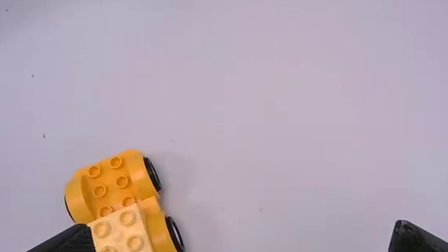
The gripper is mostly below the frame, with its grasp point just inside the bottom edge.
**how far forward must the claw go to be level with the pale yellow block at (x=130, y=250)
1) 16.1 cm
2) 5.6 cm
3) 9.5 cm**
2) 5.6 cm

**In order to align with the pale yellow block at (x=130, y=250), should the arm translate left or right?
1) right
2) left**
2) left

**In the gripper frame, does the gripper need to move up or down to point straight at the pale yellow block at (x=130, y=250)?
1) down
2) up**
1) down

